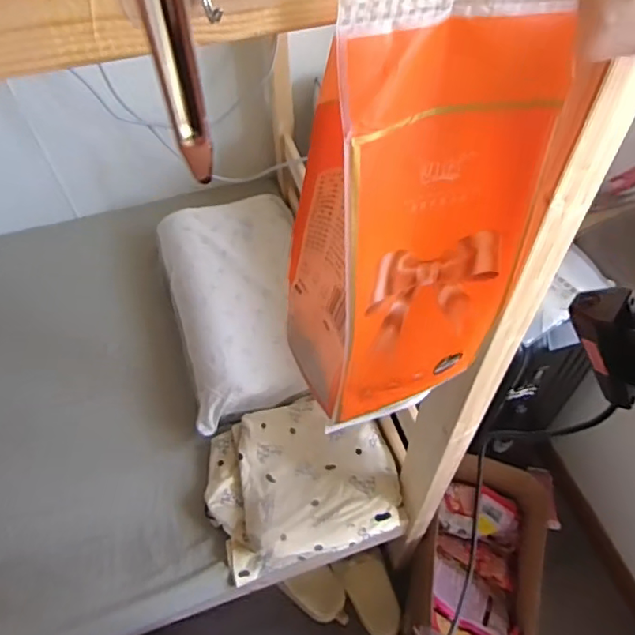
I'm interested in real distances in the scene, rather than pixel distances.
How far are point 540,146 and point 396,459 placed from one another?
756 millimetres

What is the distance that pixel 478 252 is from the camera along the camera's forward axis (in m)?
0.300

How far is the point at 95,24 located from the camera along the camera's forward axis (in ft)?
0.568

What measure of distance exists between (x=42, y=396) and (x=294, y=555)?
1.785 feet

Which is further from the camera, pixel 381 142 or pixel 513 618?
pixel 513 618

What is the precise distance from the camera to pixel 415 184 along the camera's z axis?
256 millimetres

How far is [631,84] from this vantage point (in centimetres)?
26.3

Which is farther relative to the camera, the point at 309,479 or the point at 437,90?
the point at 309,479

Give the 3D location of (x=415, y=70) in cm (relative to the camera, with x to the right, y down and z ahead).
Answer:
(4.1, -10.2, 21.0)

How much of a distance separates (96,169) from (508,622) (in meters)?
1.284

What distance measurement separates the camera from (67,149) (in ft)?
3.925

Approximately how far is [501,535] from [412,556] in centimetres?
19.2

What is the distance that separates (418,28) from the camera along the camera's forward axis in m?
0.198

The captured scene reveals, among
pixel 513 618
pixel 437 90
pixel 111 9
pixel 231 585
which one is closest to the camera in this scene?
pixel 111 9

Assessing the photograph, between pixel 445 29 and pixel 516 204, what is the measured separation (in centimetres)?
10.9

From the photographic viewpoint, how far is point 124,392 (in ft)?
3.452

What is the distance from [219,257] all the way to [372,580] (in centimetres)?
74.8

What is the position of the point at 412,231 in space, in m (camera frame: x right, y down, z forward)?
(0.050, -0.046, 0.276)

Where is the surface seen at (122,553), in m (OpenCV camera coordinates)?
(-0.310, 0.369, 0.931)

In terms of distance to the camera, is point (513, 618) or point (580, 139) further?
point (513, 618)

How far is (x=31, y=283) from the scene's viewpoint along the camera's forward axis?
1.386 meters

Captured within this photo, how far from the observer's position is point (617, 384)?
30.8cm

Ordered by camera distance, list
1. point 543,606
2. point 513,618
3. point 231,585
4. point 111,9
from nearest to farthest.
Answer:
point 111,9 → point 231,585 → point 513,618 → point 543,606
